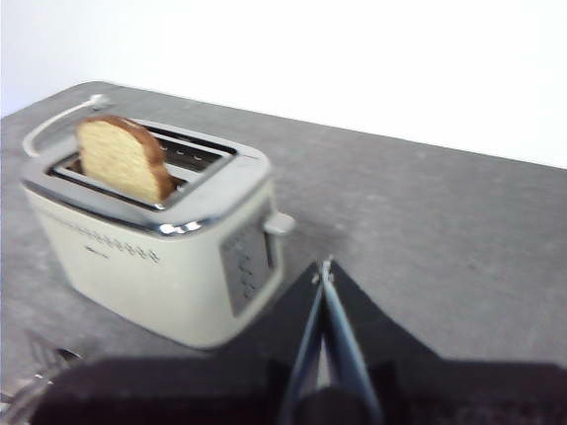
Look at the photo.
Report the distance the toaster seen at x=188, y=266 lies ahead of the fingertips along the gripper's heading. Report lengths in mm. Roughly 235 millimetres.
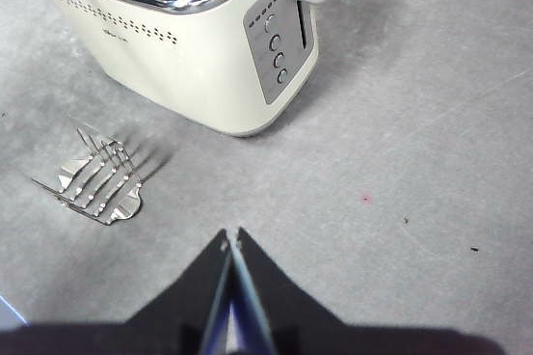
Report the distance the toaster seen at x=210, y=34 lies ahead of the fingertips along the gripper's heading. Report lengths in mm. Roughly 221 millimetres.
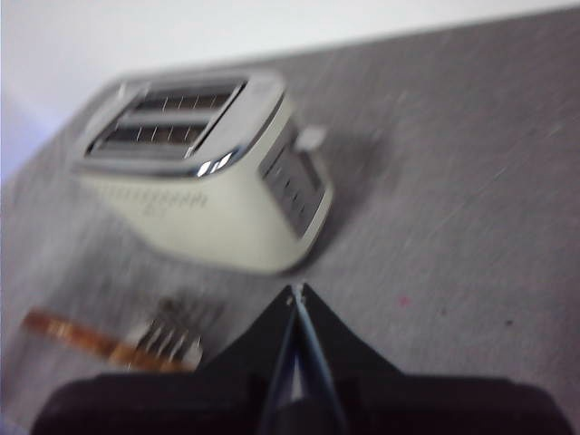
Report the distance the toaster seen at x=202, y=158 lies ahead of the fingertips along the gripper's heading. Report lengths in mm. Roughly 235 millimetres.
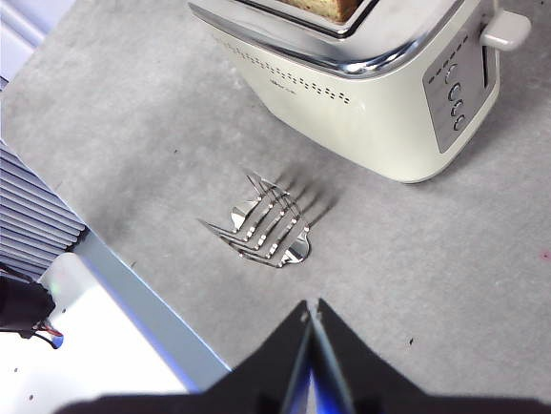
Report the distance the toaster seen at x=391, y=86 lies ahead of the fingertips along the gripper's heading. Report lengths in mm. Roughly 194 millimetres.
